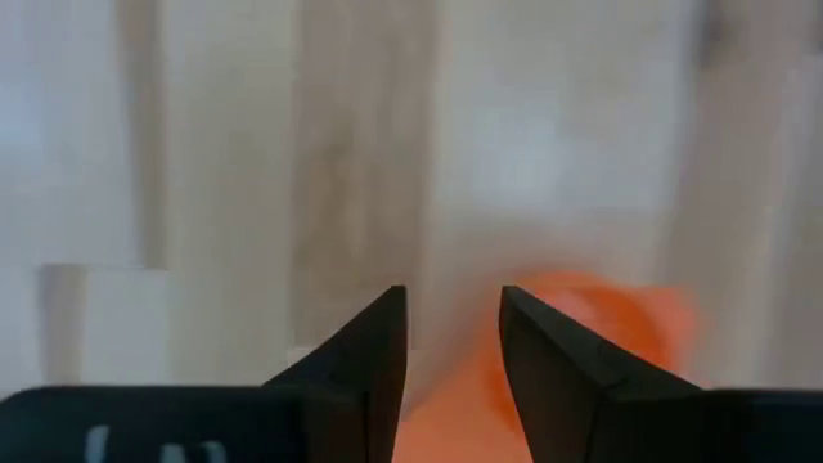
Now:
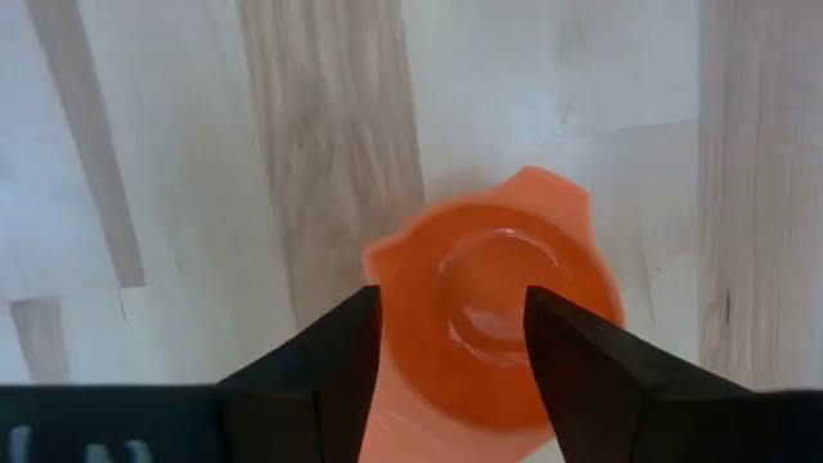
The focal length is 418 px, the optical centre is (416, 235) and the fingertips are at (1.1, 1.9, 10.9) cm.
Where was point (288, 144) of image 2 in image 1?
[317, 164]
